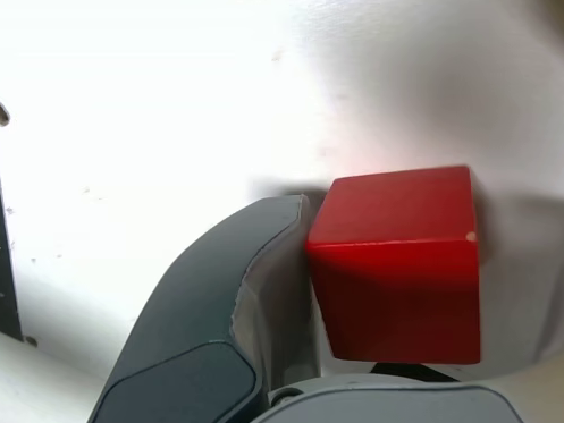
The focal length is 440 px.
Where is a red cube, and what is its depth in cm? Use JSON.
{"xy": [398, 264], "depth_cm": 10.3}
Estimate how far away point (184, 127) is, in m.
0.144
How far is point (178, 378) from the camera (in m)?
0.069
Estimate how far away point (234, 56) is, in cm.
12.7
